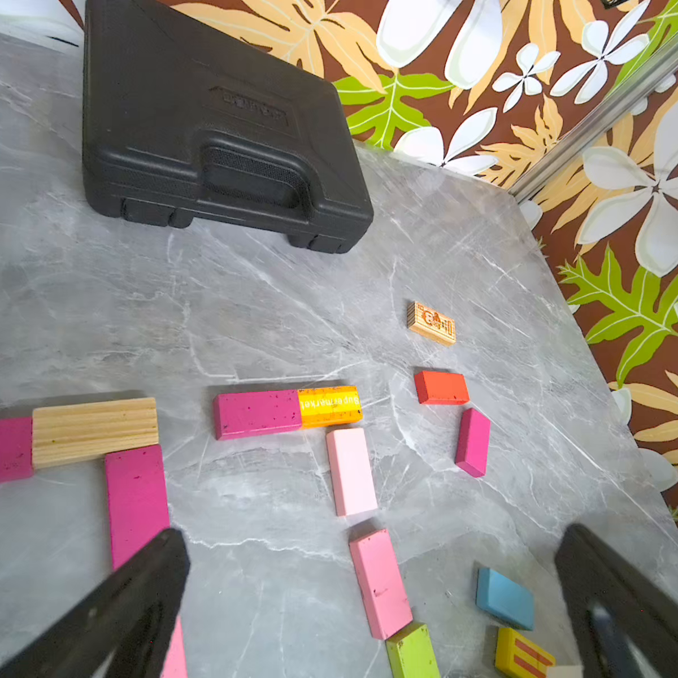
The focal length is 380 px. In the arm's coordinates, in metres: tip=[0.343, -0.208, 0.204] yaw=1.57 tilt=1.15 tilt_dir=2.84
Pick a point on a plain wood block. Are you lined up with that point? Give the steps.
Plain wood block: pixel (95, 430)
Spot straight below the gripper: (194, 583)
Gap right in the image ≈ -0.075 m
Gap up in the image ≈ 0.069 m
Image right, in the arm's axes = (cos(yaw), sin(yaw)) = (cos(1.57), sin(1.57)) = (0.001, 1.000)
Image up, in the arm's axes = (-sin(yaw), cos(yaw)) = (-1.000, 0.001)
Move = gap right * image right + gap up * image up = -0.075 * (0.001, 1.000) + 0.069 * (-1.000, 0.001) = (-0.069, -0.075) m
Target = tip + move = (0.343, -0.208) + (-0.069, -0.075) = (0.274, -0.283) m
Length of the move = sqrt((-0.069)^2 + (-0.075)^2) = 0.102 m
Lined up (within 0.02 m)? 0.102 >= 0.02, so no
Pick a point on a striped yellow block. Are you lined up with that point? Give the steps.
Striped yellow block: pixel (518, 650)
Spot straight below the gripper: (194, 583)
Gap right in the image ≈ 0.263 m
Gap up in the image ≈ -0.040 m
Image right, in the arm's axes = (cos(yaw), sin(yaw)) = (cos(1.57), sin(1.57)) = (0.001, 1.000)
Image up, in the arm's axes = (-sin(yaw), cos(yaw)) = (-1.000, 0.001)
Move = gap right * image right + gap up * image up = 0.263 * (0.001, 1.000) + (-0.040) * (-1.000, 0.001) = (0.040, 0.263) m
Target = tip + move = (0.343, -0.208) + (0.040, 0.263) = (0.383, 0.055) m
Length of the move = sqrt(0.040^2 + 0.263^2) = 0.266 m
Lined up (within 0.02 m)? 0.266 >= 0.02, so no
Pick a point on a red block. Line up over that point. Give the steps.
Red block: pixel (441, 387)
Spot straight below the gripper: (194, 583)
Gap right in the image ≈ 0.200 m
Gap up in the image ≈ 0.165 m
Image right, in the arm's axes = (cos(yaw), sin(yaw)) = (cos(1.57), sin(1.57)) = (0.001, 1.000)
Image up, in the arm's axes = (-sin(yaw), cos(yaw)) = (-1.000, 0.001)
Move = gap right * image right + gap up * image up = 0.200 * (0.001, 1.000) + 0.165 * (-1.000, 0.001) = (-0.165, 0.200) m
Target = tip + move = (0.343, -0.208) + (-0.165, 0.200) = (0.178, -0.008) m
Length of the move = sqrt((-0.165)^2 + 0.200^2) = 0.259 m
Lined up to begin with (within 0.02 m)? 0.259 >= 0.02, so no
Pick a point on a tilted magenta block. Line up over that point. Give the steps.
Tilted magenta block: pixel (473, 442)
Spot straight below the gripper: (194, 583)
Gap right in the image ≈ 0.238 m
Gap up in the image ≈ 0.119 m
Image right, in the arm's axes = (cos(yaw), sin(yaw)) = (cos(1.57), sin(1.57)) = (0.001, 1.000)
Image up, in the arm's axes = (-sin(yaw), cos(yaw)) = (-1.000, 0.001)
Move = gap right * image right + gap up * image up = 0.238 * (0.001, 1.000) + 0.119 * (-1.000, 0.001) = (-0.119, 0.238) m
Target = tip + move = (0.343, -0.208) + (-0.119, 0.238) = (0.224, 0.030) m
Length of the move = sqrt((-0.119)^2 + 0.238^2) = 0.266 m
Lined up to begin with (within 0.02 m)? 0.266 >= 0.02, so no
